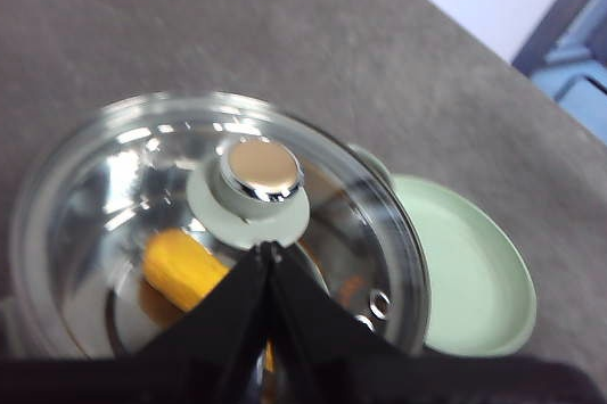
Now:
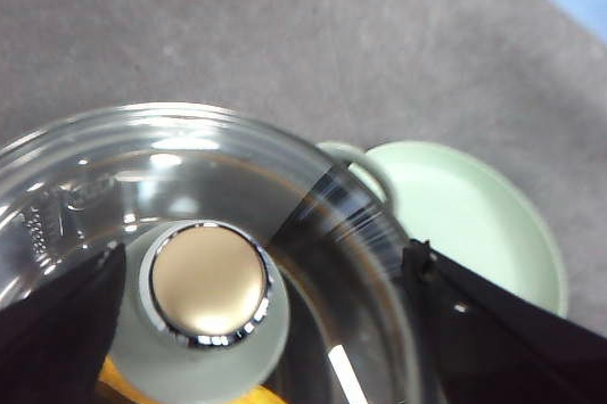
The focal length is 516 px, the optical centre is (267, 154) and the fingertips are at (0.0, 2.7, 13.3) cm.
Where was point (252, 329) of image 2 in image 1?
[287, 196]
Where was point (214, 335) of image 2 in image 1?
[264, 192]
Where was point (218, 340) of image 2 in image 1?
[266, 197]
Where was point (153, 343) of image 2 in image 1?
[219, 208]
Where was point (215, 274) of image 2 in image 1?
[266, 165]
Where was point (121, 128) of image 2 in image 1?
[192, 108]
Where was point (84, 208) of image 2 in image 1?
[156, 171]
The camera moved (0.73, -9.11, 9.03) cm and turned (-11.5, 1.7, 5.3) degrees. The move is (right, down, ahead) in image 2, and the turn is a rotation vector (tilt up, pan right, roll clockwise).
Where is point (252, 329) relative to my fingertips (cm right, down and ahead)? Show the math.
Match in image 1: (287, 196)
Lens distortion: small
Without the rotation = (287, 196) rotated by (11.5, -1.7, -5.3) degrees = (271, 91)
Parallax in y = 91 - 329 = -238 px
Pixels from centre = 91 - 154 = -63 px
Depth = (focal length * move down - pixels from centre * move ahead) / parallax = (516 * (-9.11) - (-63) * 9.03) / (-238) = (-4700.76 - (-568.89)) / (-238) = -4131.87 / (-238) = 17.4 cm
Right of the camera = (x - centre x) * depth / focal length = (252 - 267) * 17.4 / 516 = -0.5 cm
Down from the camera = (y - centre y) * depth / focal length = (329 - 154) * 17.4 / 516 = 5.9 cm
From the fingertips = (right, down, depth) - fingertips = (-0.5, 5.9, 17.4) - (0.0, 2.7, 13.3) = (-0.5, 3.2, 4.1) cm
Between the fingers? no
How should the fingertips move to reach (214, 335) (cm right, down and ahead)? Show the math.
Match in image 1: (264, 192)
Lens distortion: small
Without the rotation = (264, 192) rotated by (11.5, -1.7, -5.3) degrees = (247, 89)
Parallax in y = 89 - 335 = -246 px
Pixels from centre = 89 - 154 = -65 px
Depth = (focal length * move down - pixels from centre * move ahead) / parallax = (516 * (-9.11) - (-65) * 9.03) / (-246) = (-4700.76 - (-586.95)) / (-246) = -4113.81 / (-246) = 16.7 cm
Right of the camera = (x - centre x) * depth / focal length = (214 - 267) * 16.7 / 516 = -1.7 cm
Down from the camera = (y - centre y) * depth / focal length = (335 - 154) * 16.7 / 516 = 5.9 cm
From the fingertips = (right, down, depth) - fingertips = (-1.7, 5.9, 16.7) - (0.0, 2.7, 13.3) = (-1.7, 3.2, 3.4) cm
Between the fingers? no
